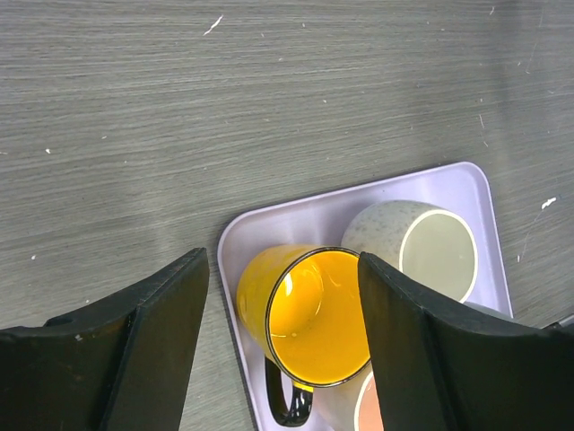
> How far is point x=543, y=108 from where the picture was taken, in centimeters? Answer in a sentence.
The z-distance from the camera to point x=543, y=108 is 44.7 cm.
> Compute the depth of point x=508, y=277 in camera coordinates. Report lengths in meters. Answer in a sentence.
Seen from the camera, point x=508, y=277 lies at a depth of 0.413 m.
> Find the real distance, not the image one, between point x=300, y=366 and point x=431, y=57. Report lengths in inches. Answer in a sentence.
The direct distance between point x=300, y=366 and point x=431, y=57 works out to 13.4 in.
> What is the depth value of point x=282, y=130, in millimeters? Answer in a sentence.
The distance between the lens and point x=282, y=130 is 306 mm.
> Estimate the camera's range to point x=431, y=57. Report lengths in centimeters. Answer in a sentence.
The camera is separated from point x=431, y=57 by 37.6 cm.
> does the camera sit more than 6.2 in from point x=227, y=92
Yes
